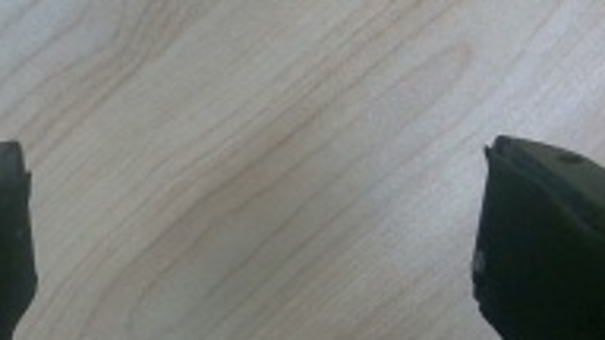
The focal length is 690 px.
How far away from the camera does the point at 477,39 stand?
164mm

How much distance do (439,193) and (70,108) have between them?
89 mm

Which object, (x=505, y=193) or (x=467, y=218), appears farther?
(x=467, y=218)

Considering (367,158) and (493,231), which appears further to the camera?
(367,158)

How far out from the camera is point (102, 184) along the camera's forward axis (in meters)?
0.16

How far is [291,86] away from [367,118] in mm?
19

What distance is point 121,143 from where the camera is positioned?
0.16 metres

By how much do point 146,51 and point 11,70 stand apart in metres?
0.03

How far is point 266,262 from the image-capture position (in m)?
0.16

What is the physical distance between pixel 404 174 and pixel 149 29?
6.8cm

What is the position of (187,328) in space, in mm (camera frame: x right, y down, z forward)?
(-28, 39, 163)

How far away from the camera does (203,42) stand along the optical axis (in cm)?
15.8

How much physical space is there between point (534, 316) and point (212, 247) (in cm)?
8.4

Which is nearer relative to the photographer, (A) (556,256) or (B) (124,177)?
(A) (556,256)

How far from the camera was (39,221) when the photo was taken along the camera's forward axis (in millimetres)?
158

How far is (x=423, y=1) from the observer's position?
162mm

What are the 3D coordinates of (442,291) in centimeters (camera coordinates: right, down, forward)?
(3.3, 2.9, 16.7)

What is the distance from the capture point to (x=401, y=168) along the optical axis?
0.540ft

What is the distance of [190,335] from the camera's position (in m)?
0.16

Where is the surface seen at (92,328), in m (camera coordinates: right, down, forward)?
(-0.051, 0.039, 0.161)
